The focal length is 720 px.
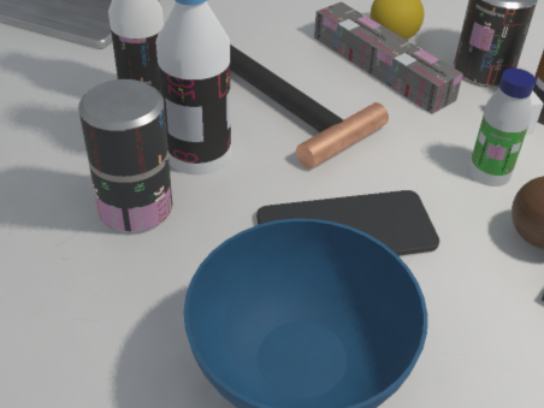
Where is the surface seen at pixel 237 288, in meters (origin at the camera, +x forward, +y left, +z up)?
(0.563, 0.026, -0.065)

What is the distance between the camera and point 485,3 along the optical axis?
0.76m

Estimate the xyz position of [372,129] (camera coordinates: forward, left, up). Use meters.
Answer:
(0.738, -0.105, 0.078)

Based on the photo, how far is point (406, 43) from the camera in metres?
0.81

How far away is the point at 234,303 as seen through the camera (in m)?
0.56

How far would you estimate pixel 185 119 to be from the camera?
0.65 meters

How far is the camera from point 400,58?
792mm

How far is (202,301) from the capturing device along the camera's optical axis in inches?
20.94

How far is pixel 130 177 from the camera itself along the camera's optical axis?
0.59m

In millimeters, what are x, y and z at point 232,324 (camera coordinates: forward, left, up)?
(555, 29, -92)

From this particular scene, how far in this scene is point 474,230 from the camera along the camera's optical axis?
65.5 centimetres

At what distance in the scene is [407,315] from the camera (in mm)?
527
